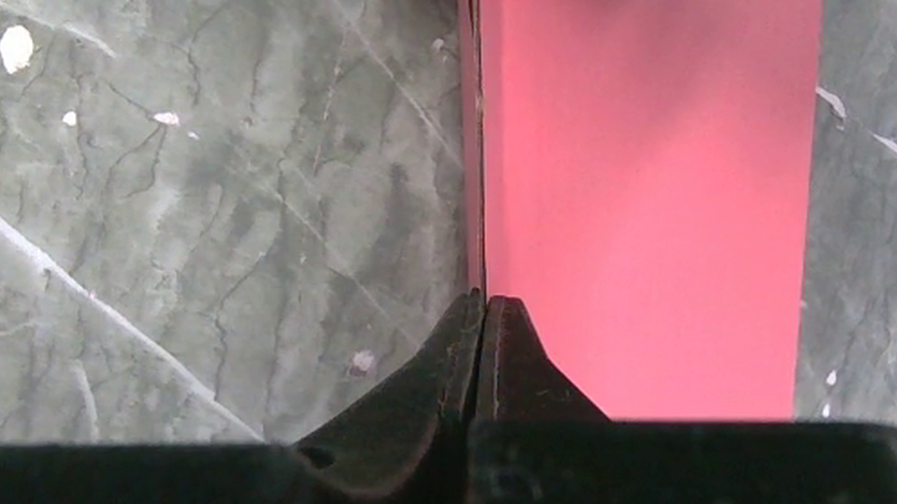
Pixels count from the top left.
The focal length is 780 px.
Input: How far off are the gripper fingertips from the paper box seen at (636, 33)? Tell me briefly.
Output: 2.6in away.
